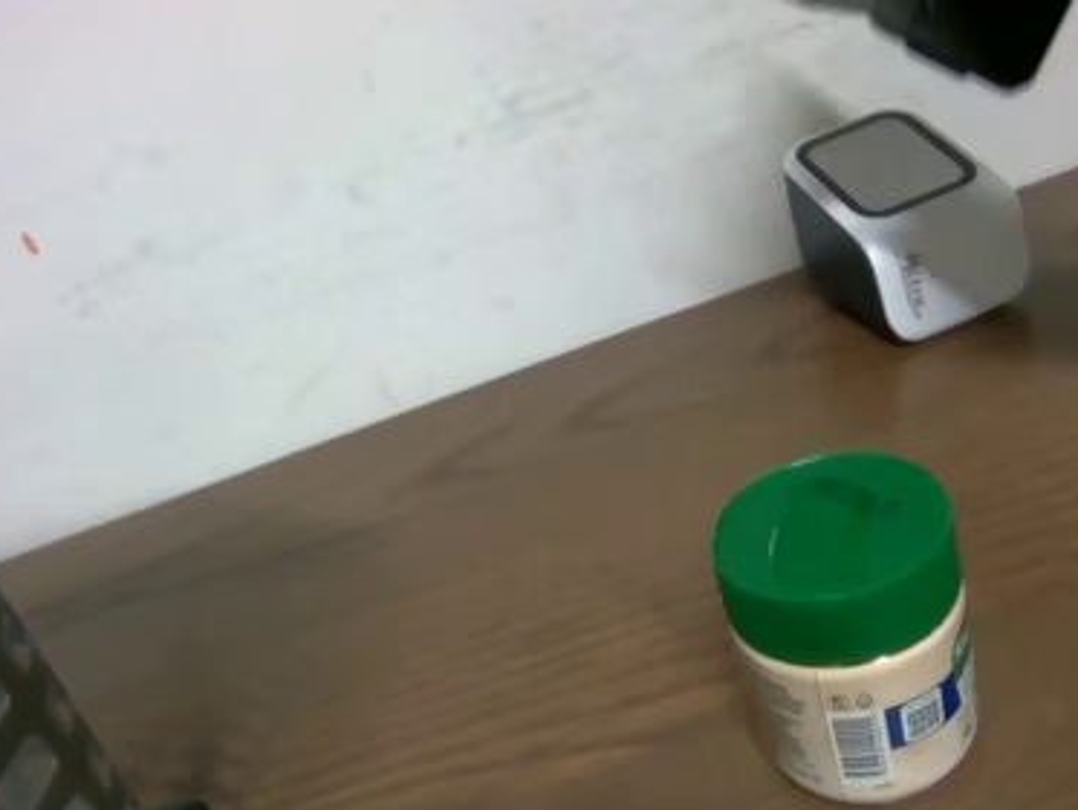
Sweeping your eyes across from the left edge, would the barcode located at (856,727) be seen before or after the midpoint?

after

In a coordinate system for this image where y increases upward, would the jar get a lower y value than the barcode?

no

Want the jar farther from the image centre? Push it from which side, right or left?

left

